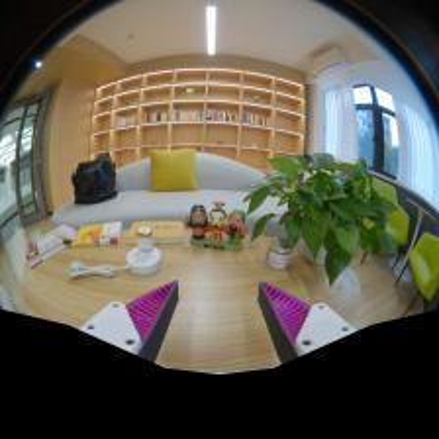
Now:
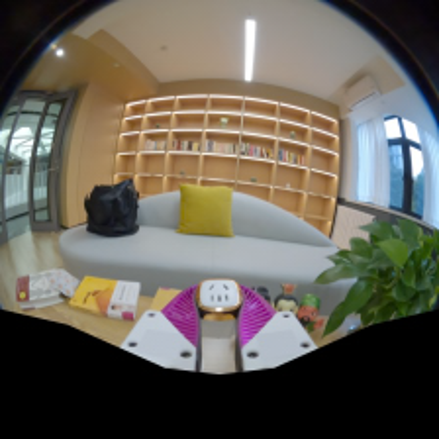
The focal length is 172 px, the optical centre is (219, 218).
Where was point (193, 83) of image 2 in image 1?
[159, 61]
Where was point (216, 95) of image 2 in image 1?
[181, 69]
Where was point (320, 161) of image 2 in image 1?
[286, 122]
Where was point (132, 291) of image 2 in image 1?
[116, 226]
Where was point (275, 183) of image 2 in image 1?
[241, 143]
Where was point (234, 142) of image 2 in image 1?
[200, 109]
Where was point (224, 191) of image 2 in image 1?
[188, 152]
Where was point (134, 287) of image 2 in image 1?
[117, 224]
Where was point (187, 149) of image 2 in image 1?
[156, 121]
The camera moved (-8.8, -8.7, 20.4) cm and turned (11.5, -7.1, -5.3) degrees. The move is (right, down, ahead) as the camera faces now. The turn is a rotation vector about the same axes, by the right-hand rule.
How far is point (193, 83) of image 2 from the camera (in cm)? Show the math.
In image 1: (159, 61)
Lens distortion: too large to triangulate
Depth by eye ≈ 206.6 cm
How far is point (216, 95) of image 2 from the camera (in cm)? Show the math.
In image 1: (181, 69)
Lens distortion: too large to triangulate
Depth by eye ≈ 210.4 cm
